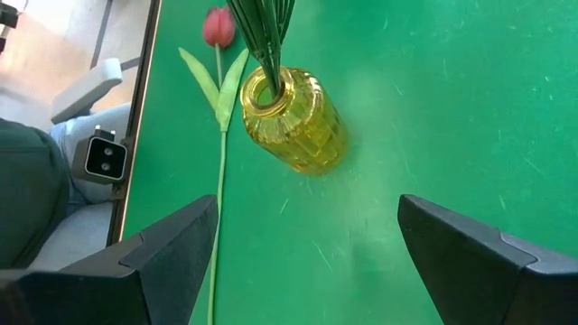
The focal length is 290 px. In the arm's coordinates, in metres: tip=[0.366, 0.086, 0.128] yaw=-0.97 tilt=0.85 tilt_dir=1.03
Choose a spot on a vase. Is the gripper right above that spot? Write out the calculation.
Vase: pixel (289, 122)
Spot straight below the gripper: (377, 244)
Offset right in the image ≈ -0.031 m
Offset up in the image ≈ 0.068 m
Image right, in the arm's axes = (cos(yaw), sin(yaw)) = (cos(-0.97), sin(-0.97)) = (0.565, -0.825)
Image up, in the arm's axes = (-sin(yaw), cos(yaw)) = (0.825, 0.565)
Move = offset right × image right + offset up × image up = -0.031 × (0.565, -0.825) + 0.068 × (0.825, 0.565) = (0.039, 0.064) m
New position = tip + move = (0.366, 0.086) + (0.039, 0.064) = (0.405, 0.150) m
Distance to move = √(0.039² + 0.064²) = 0.075 m
Lined up (within 0.02 m)? 0.075 ≥ 0.02, so no
